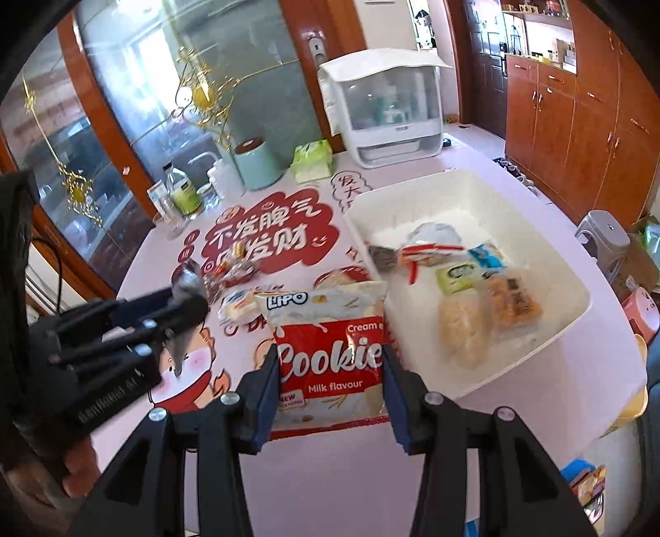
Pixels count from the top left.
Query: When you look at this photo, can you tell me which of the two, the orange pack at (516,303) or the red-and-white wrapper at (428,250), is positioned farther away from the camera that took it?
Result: The farther one is the red-and-white wrapper.
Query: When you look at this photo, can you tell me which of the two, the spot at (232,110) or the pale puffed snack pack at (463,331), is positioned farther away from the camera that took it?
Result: The farther one is the spot at (232,110).
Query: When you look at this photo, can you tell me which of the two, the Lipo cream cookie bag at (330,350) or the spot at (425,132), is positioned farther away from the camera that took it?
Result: The farther one is the spot at (425,132).
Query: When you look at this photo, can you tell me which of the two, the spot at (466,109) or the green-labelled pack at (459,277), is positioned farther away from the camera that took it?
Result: The farther one is the spot at (466,109).
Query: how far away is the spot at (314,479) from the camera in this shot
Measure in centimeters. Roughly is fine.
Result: Approximately 23 cm.
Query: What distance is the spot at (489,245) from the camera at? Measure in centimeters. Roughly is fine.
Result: Maybe 33 cm.
